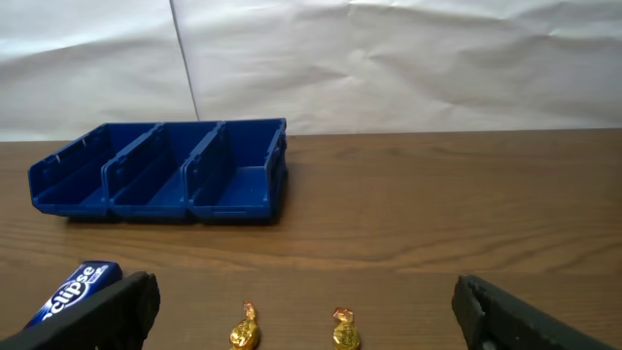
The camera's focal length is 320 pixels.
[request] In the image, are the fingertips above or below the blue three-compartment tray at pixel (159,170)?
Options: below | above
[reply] below
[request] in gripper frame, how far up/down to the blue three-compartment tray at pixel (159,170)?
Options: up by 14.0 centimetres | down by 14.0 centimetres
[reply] down by 14.0 centimetres
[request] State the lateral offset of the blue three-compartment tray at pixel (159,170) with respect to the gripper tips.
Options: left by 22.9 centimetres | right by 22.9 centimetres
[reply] left by 22.9 centimetres
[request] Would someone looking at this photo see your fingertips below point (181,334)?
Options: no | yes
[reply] no
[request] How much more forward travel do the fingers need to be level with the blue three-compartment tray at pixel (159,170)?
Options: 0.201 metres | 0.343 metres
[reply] 0.343 metres
